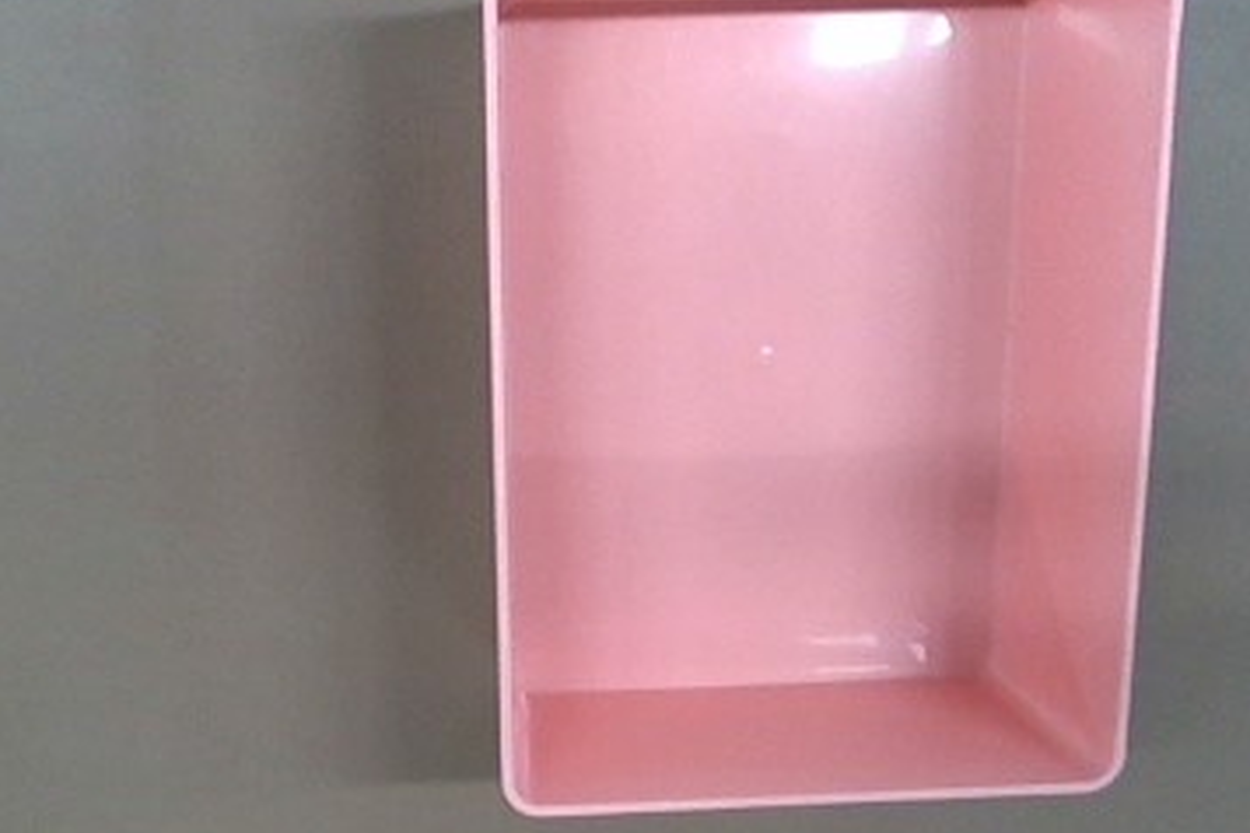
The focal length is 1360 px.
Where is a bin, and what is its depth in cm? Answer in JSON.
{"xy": [807, 348], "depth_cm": 58.4}
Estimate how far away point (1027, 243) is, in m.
0.571
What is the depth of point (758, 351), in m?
0.584
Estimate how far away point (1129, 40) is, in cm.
49.1
